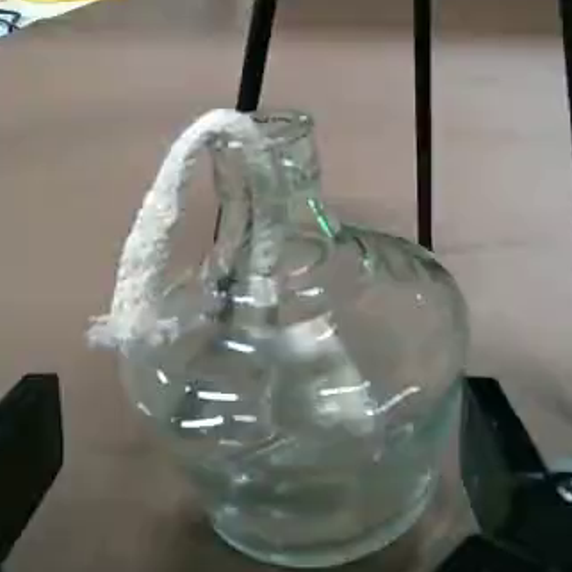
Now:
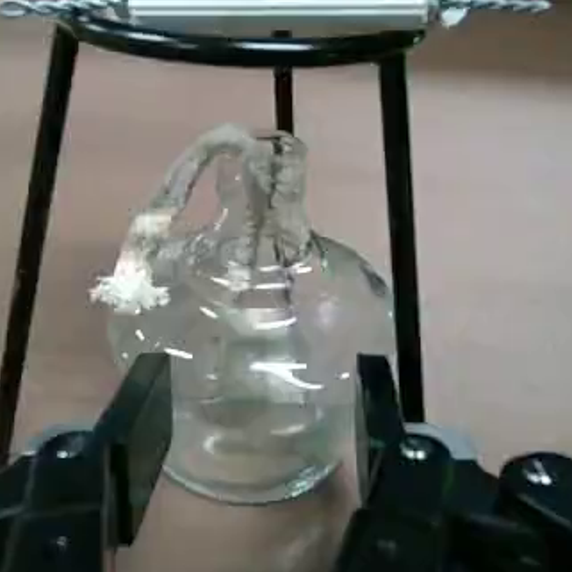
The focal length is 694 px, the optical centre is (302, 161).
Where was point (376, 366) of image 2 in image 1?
on the gripper
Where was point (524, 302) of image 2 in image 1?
out of view
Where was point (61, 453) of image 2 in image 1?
on the gripper
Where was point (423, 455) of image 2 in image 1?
on the gripper
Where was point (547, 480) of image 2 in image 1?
on the gripper
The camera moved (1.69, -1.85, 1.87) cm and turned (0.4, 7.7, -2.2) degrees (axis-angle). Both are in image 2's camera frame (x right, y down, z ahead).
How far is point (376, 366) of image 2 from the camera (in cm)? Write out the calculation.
In image 1: it moves with the camera, so can't triangulate
Depth by eye ~ 13.8 cm
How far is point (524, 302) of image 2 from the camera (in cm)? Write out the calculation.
In image 1: out of view, so can't triangulate
Depth by eye ~ 28.4 cm
